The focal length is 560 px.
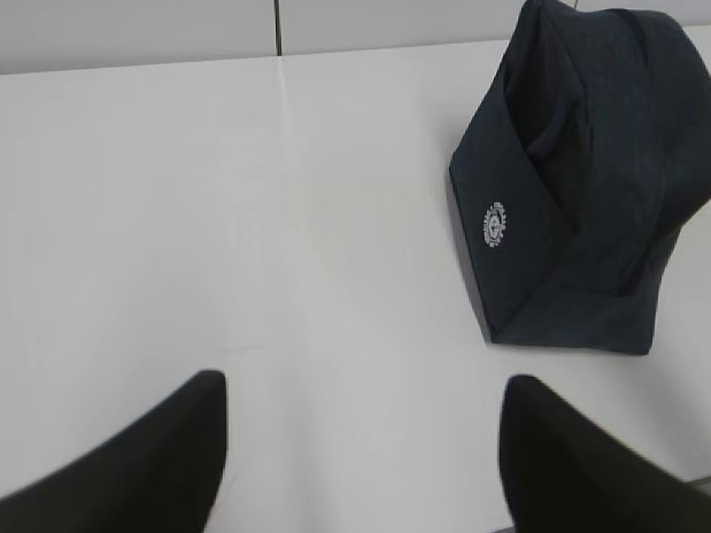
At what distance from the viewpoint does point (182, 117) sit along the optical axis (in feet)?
1.994

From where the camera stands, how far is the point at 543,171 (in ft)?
1.239

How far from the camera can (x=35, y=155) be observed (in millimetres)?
554

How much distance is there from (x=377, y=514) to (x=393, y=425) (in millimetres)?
57

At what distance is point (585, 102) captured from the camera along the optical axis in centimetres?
32.5

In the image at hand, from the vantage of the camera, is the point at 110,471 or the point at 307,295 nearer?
the point at 110,471

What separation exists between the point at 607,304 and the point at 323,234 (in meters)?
0.237

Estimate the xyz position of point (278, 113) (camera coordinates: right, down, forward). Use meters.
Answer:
(-0.085, -0.170, 0.623)

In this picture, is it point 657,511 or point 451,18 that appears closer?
point 657,511

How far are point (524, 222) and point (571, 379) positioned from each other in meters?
0.121

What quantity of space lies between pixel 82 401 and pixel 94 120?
338 millimetres

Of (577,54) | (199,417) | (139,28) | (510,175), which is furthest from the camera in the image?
(139,28)

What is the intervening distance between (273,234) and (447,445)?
230 mm

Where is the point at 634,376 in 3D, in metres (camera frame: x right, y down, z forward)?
(0.202, 0.079, 0.417)

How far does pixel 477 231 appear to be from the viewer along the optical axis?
46.2 centimetres

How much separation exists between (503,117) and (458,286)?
138mm

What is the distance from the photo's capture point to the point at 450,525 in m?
0.343

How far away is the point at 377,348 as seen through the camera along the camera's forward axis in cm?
42.3

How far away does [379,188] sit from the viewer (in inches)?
21.44

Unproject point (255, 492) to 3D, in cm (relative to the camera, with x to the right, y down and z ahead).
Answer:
(-6.1, 13.7, 35.1)

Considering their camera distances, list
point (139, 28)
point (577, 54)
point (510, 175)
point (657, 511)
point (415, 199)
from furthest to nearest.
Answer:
point (139, 28), point (415, 199), point (510, 175), point (577, 54), point (657, 511)

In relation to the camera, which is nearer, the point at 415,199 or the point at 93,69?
the point at 415,199

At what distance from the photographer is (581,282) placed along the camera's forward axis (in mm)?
355
